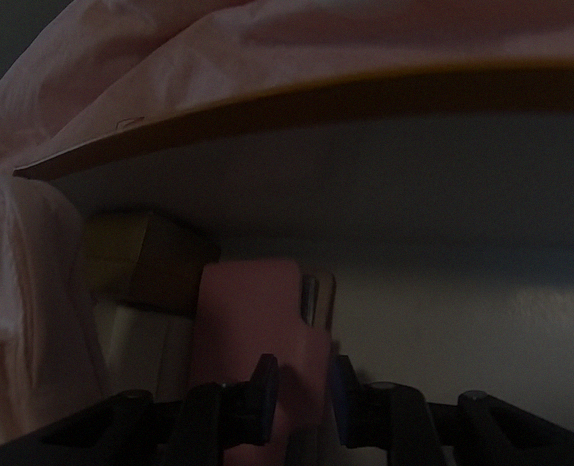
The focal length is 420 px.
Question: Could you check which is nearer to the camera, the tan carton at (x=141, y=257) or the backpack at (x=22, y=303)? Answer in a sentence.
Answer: Of the tan carton at (x=141, y=257) and the backpack at (x=22, y=303), the camera is closer to the backpack.

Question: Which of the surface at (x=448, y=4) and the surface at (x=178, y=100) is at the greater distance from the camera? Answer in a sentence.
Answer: In this photo, of the surface at (x=448, y=4) and the surface at (x=178, y=100), the more distant one is the surface at (x=178, y=100).

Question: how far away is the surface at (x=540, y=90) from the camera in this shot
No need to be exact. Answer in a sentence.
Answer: The range from the camera to the surface at (x=540, y=90) is 7 centimeters.

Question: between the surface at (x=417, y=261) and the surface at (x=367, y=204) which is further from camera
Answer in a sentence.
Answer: Of the surface at (x=417, y=261) and the surface at (x=367, y=204), the one farther from the camera is the surface at (x=417, y=261).

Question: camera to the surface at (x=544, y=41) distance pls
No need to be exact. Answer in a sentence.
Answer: Along the camera's viewing axis, the surface at (x=544, y=41) is 17 centimeters out.

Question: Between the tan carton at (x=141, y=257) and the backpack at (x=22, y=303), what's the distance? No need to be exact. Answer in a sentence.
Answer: The tan carton at (x=141, y=257) and the backpack at (x=22, y=303) are 10 centimeters apart.

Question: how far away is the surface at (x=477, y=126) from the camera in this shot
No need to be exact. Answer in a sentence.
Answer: From the viewpoint of this photo, the surface at (x=477, y=126) is 9 centimeters away.

